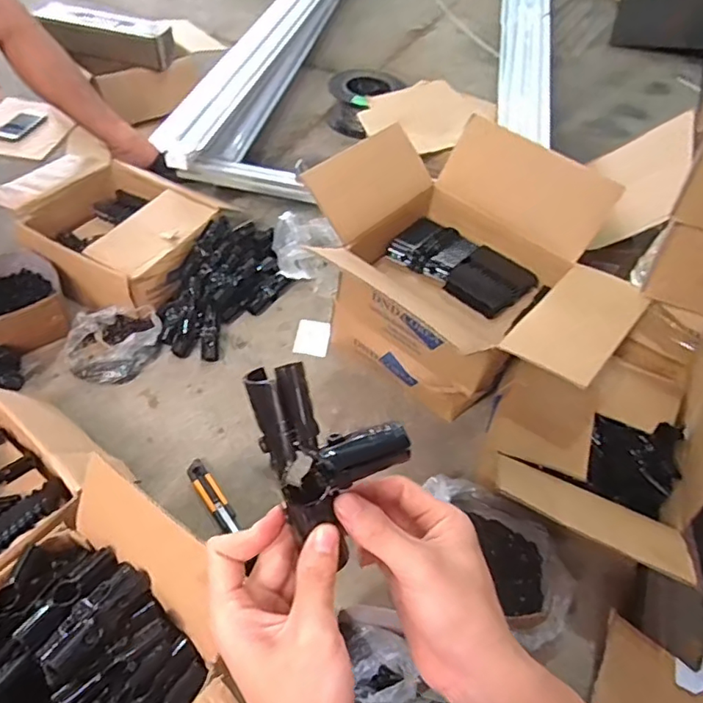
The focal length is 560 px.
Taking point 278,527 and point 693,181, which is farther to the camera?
point 693,181

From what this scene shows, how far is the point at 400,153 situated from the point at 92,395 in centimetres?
72.4

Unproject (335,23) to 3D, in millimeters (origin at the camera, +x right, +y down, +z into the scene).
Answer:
(-66, -1177, 2131)

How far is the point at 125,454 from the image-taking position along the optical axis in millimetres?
956

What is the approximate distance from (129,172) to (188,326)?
1.483 ft

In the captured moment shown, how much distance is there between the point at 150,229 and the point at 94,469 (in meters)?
0.678

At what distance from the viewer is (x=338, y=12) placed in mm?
2171

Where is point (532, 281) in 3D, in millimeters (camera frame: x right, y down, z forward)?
(328, -124, 1061)

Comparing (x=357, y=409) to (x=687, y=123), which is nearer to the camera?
(x=357, y=409)

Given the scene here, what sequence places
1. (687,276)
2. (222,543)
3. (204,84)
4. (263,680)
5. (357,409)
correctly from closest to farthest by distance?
(263,680) < (222,543) < (687,276) < (357,409) < (204,84)

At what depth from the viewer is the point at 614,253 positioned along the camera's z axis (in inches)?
52.18

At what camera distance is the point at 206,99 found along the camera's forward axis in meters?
1.399

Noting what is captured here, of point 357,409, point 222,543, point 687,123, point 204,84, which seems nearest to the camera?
point 222,543

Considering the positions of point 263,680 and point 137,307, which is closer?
point 263,680

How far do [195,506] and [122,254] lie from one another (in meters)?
0.561

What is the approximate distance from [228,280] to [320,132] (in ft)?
2.427

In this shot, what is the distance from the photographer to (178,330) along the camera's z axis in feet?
3.674

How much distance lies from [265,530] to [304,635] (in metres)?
0.063

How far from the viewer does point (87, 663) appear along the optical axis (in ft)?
1.908

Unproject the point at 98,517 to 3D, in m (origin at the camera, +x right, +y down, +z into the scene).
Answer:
(-0.318, 0.208, 0.672)

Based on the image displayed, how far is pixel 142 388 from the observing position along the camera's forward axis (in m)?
1.045

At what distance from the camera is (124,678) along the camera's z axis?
582mm

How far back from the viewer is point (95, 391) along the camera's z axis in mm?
1025
